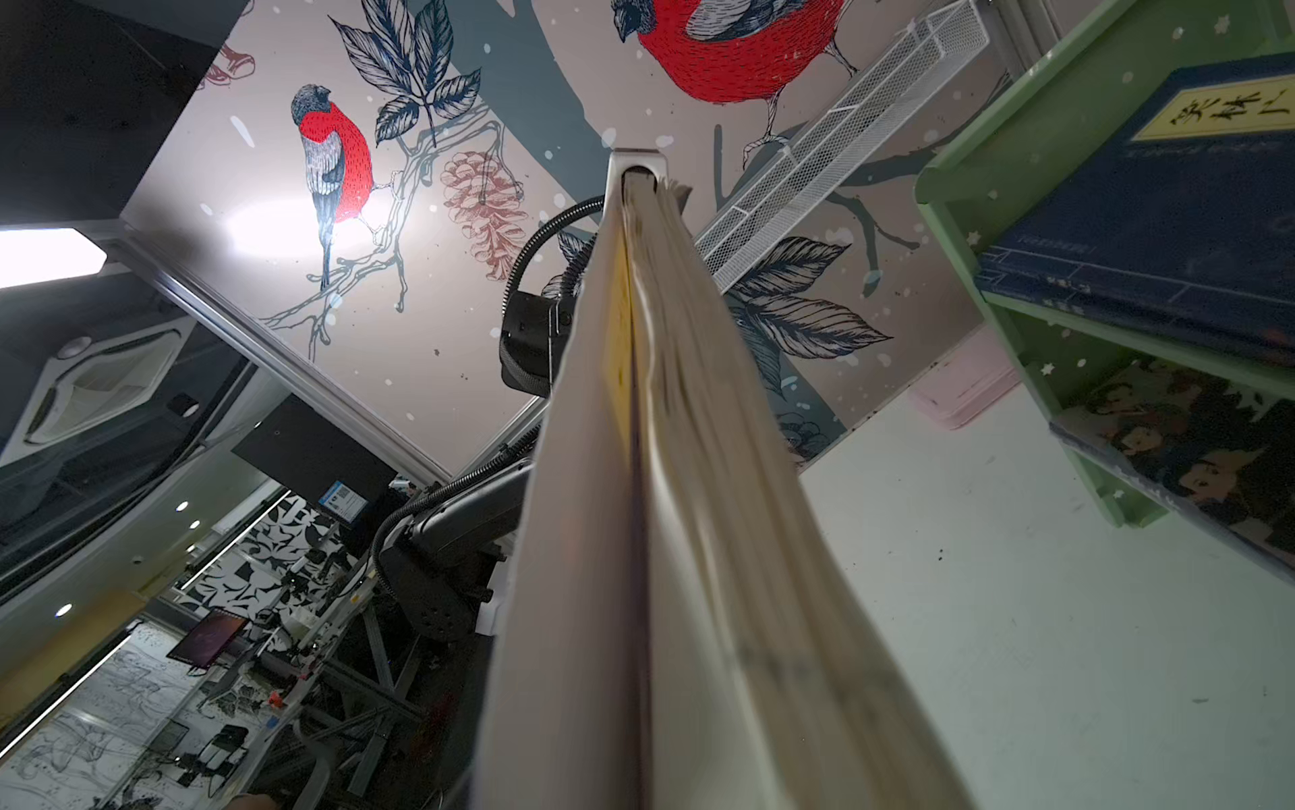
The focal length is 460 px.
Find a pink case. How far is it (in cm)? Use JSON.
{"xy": [973, 375], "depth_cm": 58.0}
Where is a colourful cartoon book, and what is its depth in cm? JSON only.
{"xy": [1140, 437], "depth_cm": 29.6}
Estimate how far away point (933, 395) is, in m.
0.608
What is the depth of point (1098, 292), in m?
0.223
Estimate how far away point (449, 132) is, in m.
0.610
